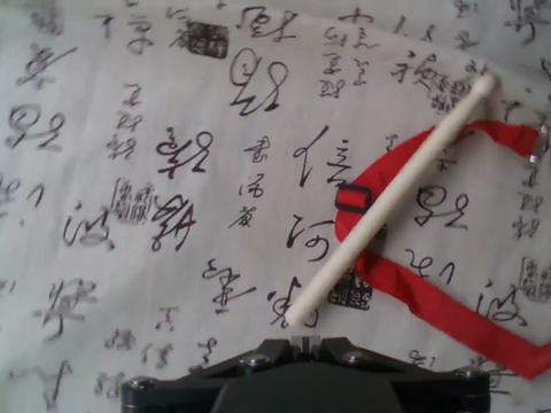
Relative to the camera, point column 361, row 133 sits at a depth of 15 inches.
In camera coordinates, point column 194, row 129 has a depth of 15 inches.
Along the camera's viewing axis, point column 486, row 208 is 15 inches out.
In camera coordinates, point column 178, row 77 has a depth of 16 inches.
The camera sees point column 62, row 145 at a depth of 15 inches.
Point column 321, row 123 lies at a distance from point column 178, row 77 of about 4 inches.
